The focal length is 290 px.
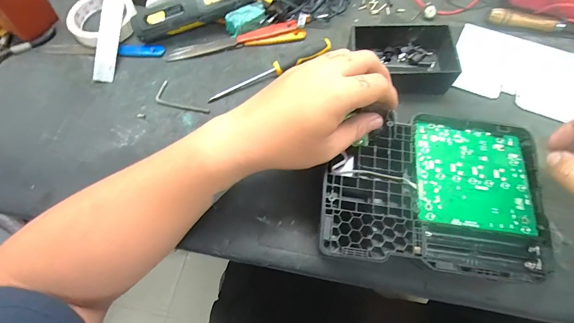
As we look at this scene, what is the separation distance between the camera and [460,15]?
422 millimetres

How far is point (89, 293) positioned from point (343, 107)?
278mm

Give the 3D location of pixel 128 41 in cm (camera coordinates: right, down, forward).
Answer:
(-22.5, -17.0, 41.5)

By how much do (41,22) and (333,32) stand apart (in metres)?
0.433

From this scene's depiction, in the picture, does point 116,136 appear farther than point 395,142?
Yes

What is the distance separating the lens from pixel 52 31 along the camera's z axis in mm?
442

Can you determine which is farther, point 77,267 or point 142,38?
point 142,38

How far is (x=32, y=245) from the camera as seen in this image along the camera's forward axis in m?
0.251

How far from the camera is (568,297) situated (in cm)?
27.4

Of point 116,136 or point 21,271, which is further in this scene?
point 116,136

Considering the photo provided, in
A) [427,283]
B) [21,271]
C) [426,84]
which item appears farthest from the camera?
[426,84]

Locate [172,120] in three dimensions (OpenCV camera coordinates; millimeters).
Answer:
(-147, -53, 375)

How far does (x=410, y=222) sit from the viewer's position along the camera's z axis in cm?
26.6

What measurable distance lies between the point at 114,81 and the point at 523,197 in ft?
1.652

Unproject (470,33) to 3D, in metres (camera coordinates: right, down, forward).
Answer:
(0.255, -0.177, 0.405)

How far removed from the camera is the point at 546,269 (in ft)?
0.848

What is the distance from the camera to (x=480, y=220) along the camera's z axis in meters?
0.274

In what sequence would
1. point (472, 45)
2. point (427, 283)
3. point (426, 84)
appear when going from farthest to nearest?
point (472, 45) > point (426, 84) > point (427, 283)

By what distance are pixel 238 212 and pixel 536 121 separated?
364 mm

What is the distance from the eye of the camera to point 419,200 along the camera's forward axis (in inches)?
10.96

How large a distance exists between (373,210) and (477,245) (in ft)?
0.340

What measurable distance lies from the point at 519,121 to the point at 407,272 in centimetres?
23.0

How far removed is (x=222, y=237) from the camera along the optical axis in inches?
12.16
